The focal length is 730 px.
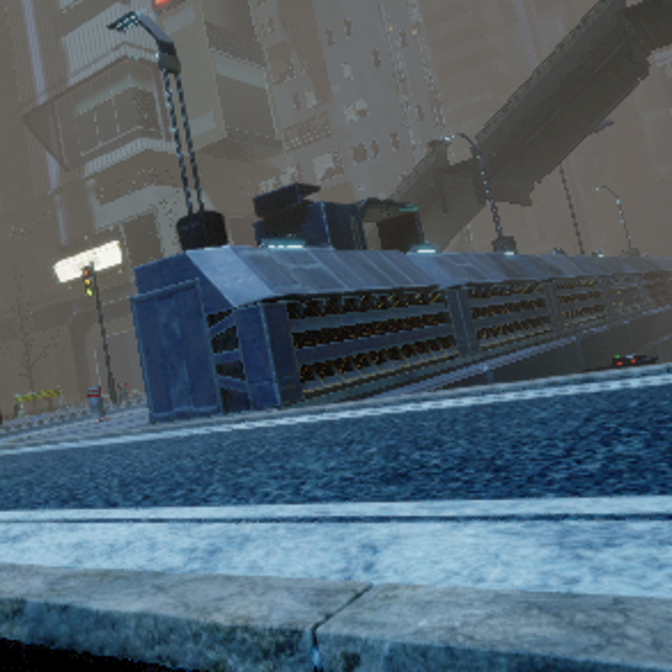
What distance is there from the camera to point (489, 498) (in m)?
2.52

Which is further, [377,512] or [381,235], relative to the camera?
[381,235]

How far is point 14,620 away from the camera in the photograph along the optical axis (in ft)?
6.50

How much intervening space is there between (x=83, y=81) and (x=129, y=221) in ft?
28.4

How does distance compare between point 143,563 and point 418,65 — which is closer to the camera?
point 143,563

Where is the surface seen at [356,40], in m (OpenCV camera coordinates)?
(1.27, -21.02, 51.81)

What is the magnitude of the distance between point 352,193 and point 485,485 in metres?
56.5

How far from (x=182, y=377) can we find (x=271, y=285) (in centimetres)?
156

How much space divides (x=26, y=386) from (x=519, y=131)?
30.4 meters

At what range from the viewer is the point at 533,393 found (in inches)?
217

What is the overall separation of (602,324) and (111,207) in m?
24.8

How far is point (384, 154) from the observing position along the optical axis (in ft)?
169

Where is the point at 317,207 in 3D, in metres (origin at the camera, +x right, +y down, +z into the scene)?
(-0.44, -2.63, 14.94)

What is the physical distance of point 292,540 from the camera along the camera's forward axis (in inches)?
91.2

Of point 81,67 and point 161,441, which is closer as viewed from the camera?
point 161,441

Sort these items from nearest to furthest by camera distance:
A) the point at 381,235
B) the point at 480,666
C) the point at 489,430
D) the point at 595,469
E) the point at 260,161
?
the point at 480,666, the point at 595,469, the point at 489,430, the point at 381,235, the point at 260,161

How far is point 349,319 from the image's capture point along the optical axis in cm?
1004

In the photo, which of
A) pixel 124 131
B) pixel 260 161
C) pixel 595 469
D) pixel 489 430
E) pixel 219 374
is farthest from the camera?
pixel 260 161

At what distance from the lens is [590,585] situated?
174cm

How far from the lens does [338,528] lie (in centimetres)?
239

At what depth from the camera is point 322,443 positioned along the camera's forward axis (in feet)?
14.9

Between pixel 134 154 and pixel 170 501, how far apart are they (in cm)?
3491

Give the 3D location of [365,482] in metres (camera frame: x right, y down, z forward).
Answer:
(0.09, 0.57, 3.08)
